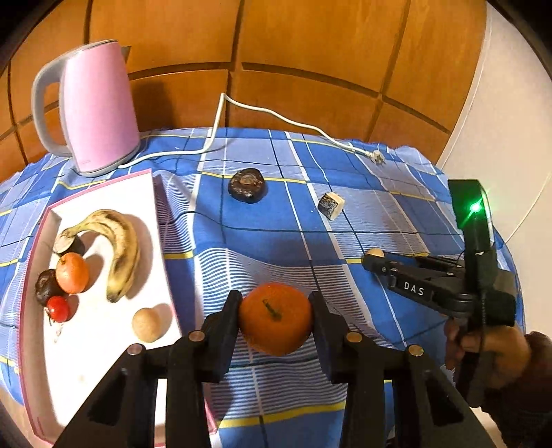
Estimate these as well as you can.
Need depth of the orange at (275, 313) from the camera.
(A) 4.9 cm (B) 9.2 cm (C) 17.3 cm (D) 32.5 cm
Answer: B
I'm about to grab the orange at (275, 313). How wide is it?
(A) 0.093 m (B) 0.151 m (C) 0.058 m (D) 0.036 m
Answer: D
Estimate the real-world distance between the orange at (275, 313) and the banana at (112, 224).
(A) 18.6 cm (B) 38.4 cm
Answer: A
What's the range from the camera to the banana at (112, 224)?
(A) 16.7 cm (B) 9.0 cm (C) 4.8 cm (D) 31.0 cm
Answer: A
